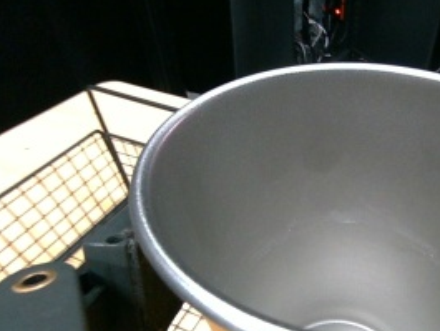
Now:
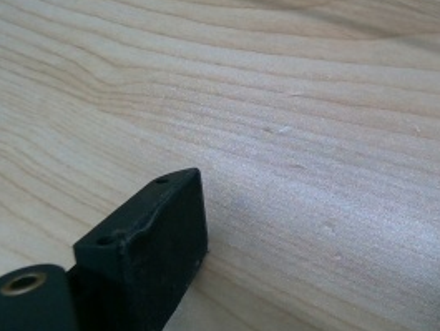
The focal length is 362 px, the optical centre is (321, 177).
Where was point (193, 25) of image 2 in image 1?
out of view
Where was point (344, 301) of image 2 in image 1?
out of view
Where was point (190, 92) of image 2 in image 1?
out of view
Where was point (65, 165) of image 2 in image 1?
out of view
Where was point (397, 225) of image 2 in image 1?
out of view
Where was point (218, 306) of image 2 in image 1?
out of view
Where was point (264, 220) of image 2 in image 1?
out of view
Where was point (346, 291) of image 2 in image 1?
out of view
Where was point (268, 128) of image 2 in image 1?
out of view
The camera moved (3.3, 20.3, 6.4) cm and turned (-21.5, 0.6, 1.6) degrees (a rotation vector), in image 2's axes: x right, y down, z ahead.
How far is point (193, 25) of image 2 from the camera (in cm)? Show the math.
Match in image 1: out of view, so can't triangulate
Estimated depth ≈ 14.0 cm
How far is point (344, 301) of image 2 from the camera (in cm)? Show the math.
Match in image 1: out of view, so can't triangulate
Estimated depth ≈ 9.5 cm
